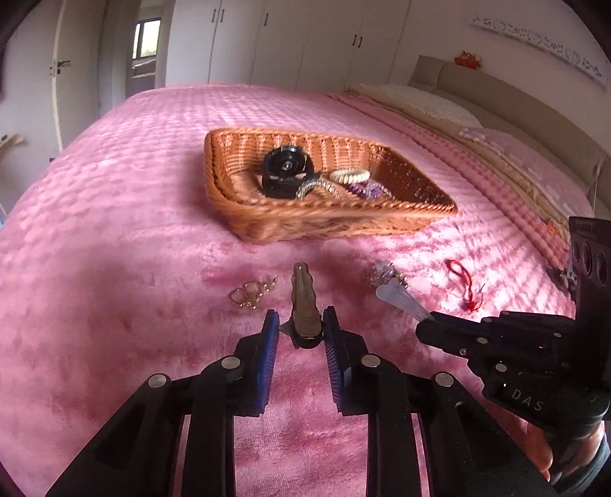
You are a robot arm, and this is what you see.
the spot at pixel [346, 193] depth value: 299 millimeters.
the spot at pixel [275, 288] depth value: 190 millimeters.
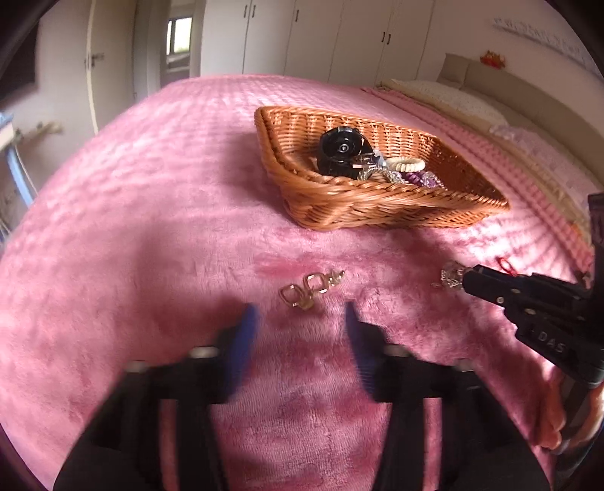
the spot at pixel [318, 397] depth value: 102 millimeters.
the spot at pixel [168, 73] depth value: 2698 millimeters.
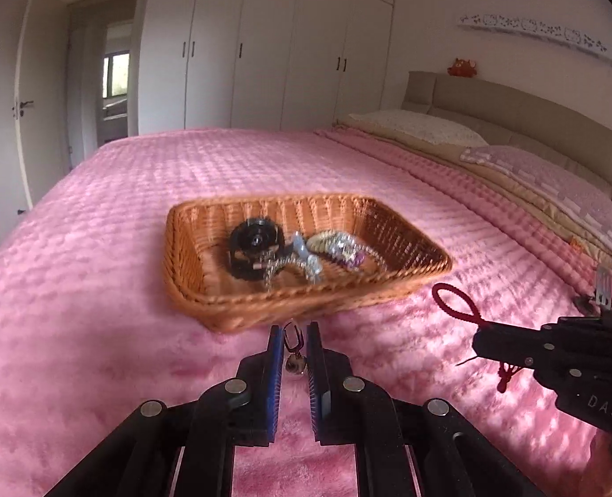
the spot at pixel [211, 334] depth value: 219 millimeters.
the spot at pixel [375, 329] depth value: 255 millimeters.
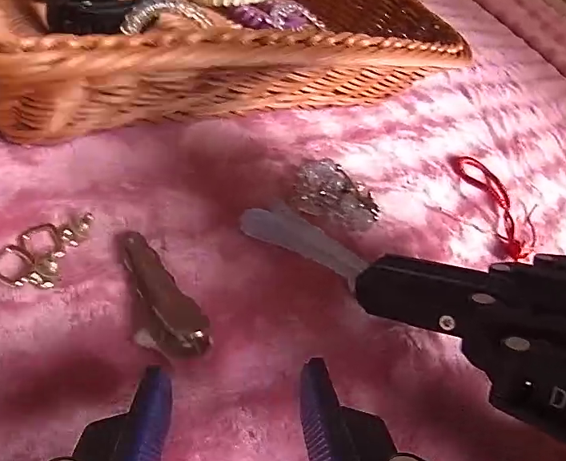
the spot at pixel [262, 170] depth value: 219 millimeters.
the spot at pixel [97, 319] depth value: 144 millimeters.
